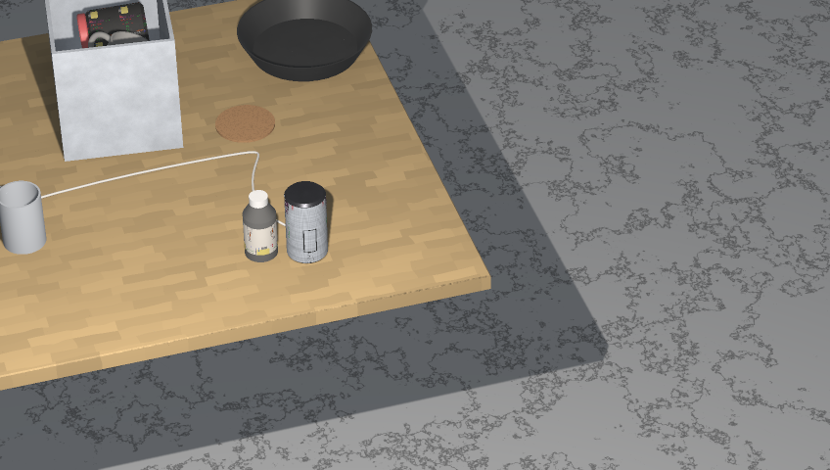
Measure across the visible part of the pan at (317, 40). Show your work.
Actual size ≈ 22.9 cm
Endpoints: (239, 40), (368, 40)
Size in the image = 368 − 239 = 129 px
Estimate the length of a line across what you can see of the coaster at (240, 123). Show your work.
Actual size ≈ 10.0 cm
Endpoints: (215, 123), (274, 123)
Size in the image = 274 − 215 = 59 px
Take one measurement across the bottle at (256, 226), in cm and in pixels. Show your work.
Actual size ≈ 5.2 cm
Endpoints: (243, 227), (276, 225)
Size in the image = √((276 − 243)² + (227 − 225)²) = 33 px
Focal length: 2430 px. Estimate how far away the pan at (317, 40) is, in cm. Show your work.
Distance = focal length × actual size / size in the image = 2430 × 22.9 / 129 = 431.4 cm
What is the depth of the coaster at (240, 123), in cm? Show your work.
Distance = focal length × actual size / size in the image = 2430 × 10.0 / 59 = 411.9 cm
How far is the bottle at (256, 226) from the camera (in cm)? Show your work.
Distance = focal length × actual size / size in the image = 2430 × 5.2 / 33 = 382.9 cm
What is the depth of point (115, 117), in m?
4.04
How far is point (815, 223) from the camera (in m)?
5.42
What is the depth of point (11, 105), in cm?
420.0
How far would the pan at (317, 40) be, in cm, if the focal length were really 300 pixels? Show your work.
Distance = focal length × actual size / size in the image = 300 × 22.9 / 129 = 53.3 cm
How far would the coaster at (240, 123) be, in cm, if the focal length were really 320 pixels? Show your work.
Distance = focal length × actual size / size in the image = 320 × 10.0 / 59 = 54.2 cm
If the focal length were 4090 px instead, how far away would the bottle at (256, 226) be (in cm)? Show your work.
Distance = focal length × actual size / size in the image = 4090 × 5.2 / 33 = 644.5 cm
